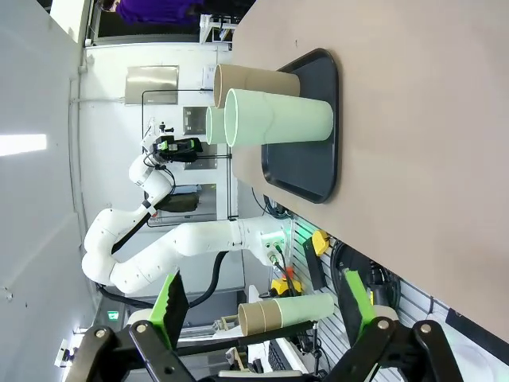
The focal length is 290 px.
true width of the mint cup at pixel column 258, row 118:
72 mm
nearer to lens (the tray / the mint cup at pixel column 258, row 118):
The mint cup
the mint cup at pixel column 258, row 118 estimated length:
172 mm
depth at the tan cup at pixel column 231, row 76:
478 mm
